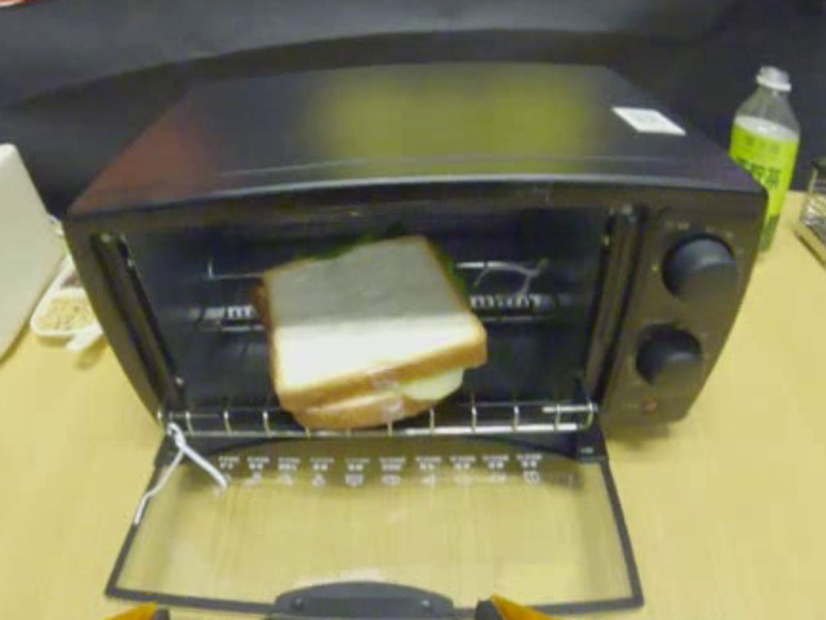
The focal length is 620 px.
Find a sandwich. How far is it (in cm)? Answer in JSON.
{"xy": [364, 312], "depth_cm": 31.1}
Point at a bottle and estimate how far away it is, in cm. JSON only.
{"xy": [762, 122], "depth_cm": 36.9}
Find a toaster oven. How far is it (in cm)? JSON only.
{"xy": [297, 170], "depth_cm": 26.0}
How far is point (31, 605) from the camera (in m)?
0.299
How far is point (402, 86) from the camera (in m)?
0.358
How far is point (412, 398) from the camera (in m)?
0.292
